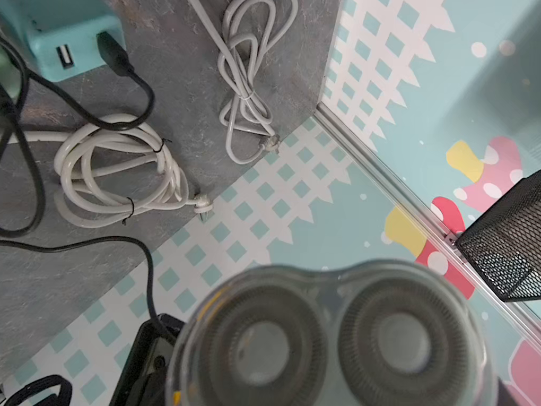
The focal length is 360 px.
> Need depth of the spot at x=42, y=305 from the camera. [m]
0.536
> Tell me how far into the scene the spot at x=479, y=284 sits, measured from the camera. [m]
0.730
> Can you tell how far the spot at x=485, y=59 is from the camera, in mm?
408
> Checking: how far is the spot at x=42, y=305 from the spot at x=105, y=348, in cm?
20.9
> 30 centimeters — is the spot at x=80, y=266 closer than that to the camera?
No
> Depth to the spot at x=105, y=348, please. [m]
0.712
